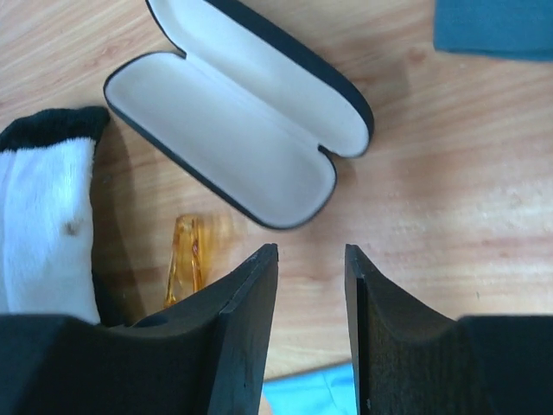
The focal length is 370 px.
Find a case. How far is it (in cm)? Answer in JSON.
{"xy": [243, 105], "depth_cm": 23.6}
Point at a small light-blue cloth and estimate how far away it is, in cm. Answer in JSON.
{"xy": [316, 392], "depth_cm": 26.9}
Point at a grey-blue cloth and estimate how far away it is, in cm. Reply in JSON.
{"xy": [512, 29], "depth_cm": 18.1}
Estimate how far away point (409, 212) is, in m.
0.221
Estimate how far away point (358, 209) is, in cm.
23.2
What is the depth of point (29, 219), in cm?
23.4
